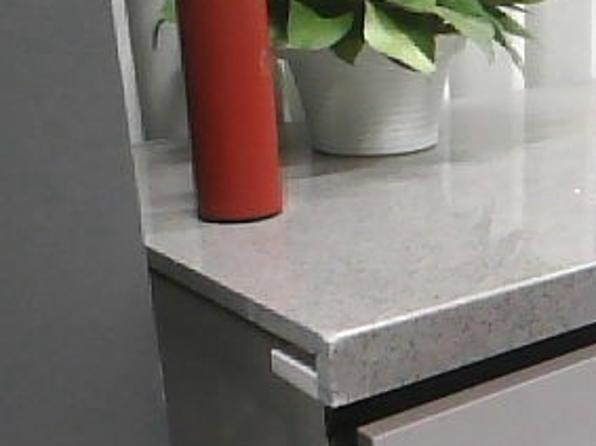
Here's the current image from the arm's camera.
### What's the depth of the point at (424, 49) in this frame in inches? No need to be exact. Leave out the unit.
37

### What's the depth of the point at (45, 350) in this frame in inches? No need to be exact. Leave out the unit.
23

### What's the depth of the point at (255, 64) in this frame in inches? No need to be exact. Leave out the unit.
32

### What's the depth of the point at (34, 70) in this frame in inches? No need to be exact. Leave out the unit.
22

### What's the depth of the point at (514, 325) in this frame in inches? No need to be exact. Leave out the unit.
26

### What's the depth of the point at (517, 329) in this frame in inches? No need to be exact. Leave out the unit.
26

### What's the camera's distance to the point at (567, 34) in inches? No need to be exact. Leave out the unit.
60

